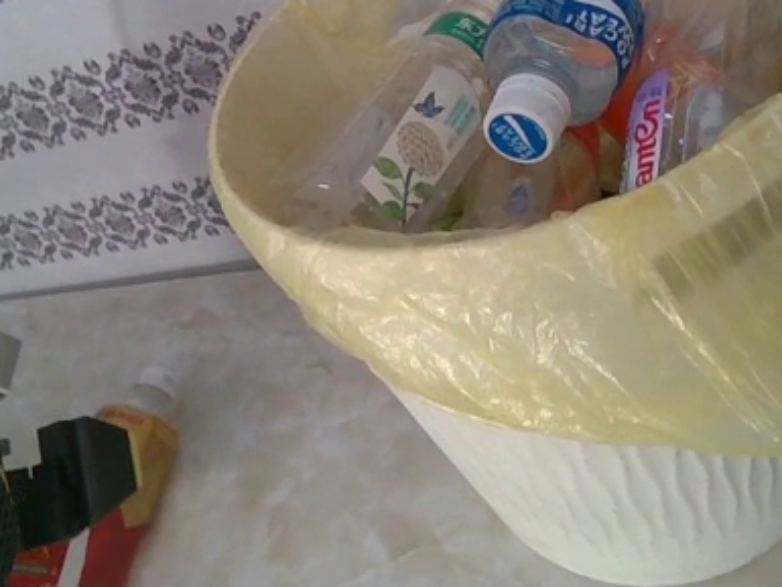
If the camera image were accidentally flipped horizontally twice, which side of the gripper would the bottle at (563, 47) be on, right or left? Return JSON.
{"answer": "right"}
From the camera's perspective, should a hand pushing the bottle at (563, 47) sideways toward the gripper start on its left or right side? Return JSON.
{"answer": "right"}
